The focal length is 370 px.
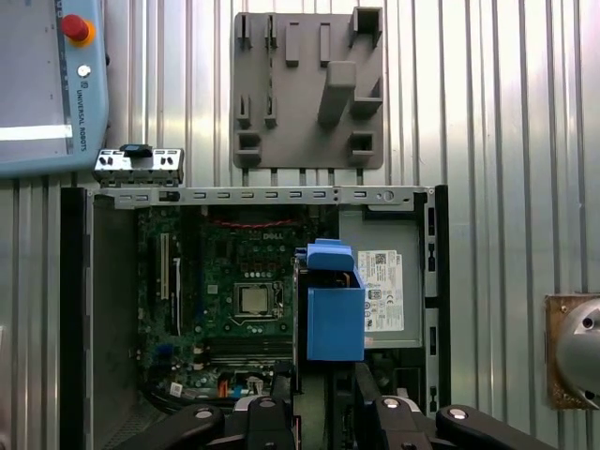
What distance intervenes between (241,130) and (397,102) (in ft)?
0.736

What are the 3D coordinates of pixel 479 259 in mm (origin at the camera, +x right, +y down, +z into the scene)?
(252, 42, 519)

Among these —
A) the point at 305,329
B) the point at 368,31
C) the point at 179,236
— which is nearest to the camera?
the point at 305,329

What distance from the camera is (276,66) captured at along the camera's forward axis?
511 millimetres

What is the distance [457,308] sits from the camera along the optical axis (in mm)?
517

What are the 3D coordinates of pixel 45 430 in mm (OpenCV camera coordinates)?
(-348, 275, 501)

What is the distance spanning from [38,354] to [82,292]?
0.256 metres

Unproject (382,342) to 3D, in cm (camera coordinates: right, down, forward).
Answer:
(7.9, 10.8, 35.4)

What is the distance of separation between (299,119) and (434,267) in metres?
0.280

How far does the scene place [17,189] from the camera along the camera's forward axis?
0.510 m

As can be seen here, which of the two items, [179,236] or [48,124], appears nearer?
[179,236]

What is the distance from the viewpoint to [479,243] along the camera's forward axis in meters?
0.520

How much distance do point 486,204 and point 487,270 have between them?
3.65 inches

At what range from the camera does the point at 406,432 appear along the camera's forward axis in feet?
0.309

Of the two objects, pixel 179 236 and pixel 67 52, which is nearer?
pixel 179 236

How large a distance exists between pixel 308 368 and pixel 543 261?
0.517 metres

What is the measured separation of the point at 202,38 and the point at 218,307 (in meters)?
0.374

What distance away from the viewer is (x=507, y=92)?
527 mm

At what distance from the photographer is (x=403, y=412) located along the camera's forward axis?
0.104m

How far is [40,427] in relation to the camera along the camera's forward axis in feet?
1.643

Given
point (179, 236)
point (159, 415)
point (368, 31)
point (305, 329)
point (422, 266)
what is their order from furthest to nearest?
1. point (368, 31)
2. point (159, 415)
3. point (179, 236)
4. point (422, 266)
5. point (305, 329)

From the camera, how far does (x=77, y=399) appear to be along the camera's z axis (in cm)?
33.4
